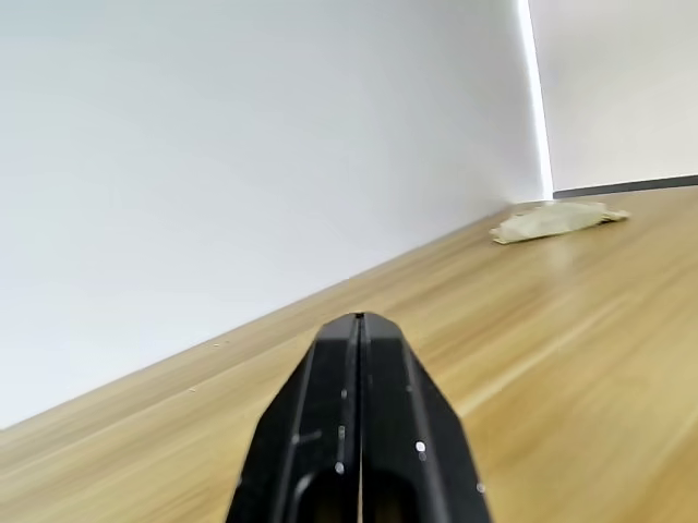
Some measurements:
Taking depth into account, what's the distance between the spot at pixel (40, 425) and the spot at pixel (53, 332) in mm? A rough figure will do. Don't use digits.
One hundred fifty-two millimetres
How much more depth does the spot at pixel (518, 43) have than the spot at pixel (53, 332) in mm? A rough figure will do. Don't use digits.
Three hundred thirty-three millimetres
Tell me the distance from the viewpoint to the spot at pixel (500, 114). Use mm. A rough figure will do. Don't use digits.
Eight hundred ninety-five millimetres
